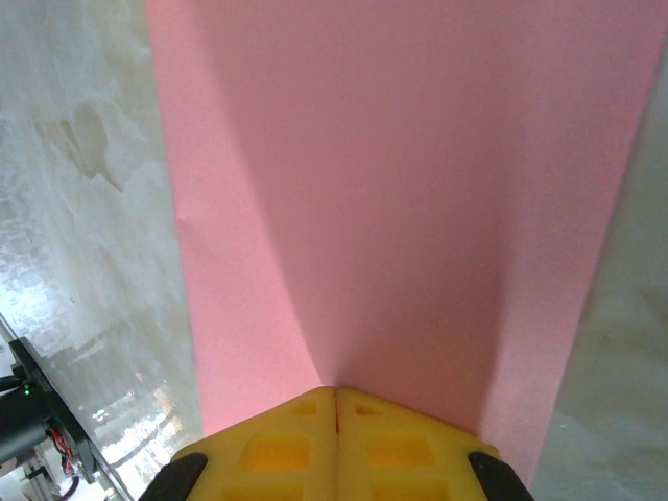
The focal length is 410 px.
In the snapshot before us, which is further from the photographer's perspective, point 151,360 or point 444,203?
point 151,360

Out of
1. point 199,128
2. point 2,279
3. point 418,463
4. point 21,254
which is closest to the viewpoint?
point 418,463

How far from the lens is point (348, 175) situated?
7.0 cm

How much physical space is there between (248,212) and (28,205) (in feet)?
0.69

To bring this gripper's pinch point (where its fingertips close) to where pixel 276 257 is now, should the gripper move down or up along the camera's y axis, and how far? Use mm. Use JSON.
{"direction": "up", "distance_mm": 35}

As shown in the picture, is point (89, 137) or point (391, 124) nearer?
point (391, 124)

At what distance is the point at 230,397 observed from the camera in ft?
0.43

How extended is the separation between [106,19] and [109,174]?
2.00 inches

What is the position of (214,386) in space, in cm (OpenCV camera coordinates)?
(-4.0, 4.4, 13.8)

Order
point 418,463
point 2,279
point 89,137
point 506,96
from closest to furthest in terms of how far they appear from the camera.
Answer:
1. point 506,96
2. point 418,463
3. point 89,137
4. point 2,279

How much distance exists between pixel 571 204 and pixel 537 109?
0.01m

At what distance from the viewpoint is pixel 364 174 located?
68 mm

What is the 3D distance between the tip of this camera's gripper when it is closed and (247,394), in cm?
4.0

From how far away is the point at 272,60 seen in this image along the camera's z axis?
0.07 meters

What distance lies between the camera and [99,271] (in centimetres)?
18.3

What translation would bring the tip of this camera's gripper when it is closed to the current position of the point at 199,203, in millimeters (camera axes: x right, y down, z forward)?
(-35, -49, 12)

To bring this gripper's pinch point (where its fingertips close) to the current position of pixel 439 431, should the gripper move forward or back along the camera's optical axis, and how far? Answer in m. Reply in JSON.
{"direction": "back", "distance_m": 0.023}

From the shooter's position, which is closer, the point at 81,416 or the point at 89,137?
the point at 89,137

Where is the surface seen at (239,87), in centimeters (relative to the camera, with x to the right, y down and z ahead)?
(-1.9, -3.3, 8.1)

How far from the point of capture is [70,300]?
0.24 meters

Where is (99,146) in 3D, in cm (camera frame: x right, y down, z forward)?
(-7.9, -3.7, 13.7)

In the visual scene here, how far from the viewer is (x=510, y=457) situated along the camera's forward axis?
6.7 cm

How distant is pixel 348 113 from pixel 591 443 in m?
0.06

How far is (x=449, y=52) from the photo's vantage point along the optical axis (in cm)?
5.3

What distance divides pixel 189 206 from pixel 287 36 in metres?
0.06

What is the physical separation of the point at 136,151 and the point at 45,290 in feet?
0.72

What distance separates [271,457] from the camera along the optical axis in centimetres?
7.2
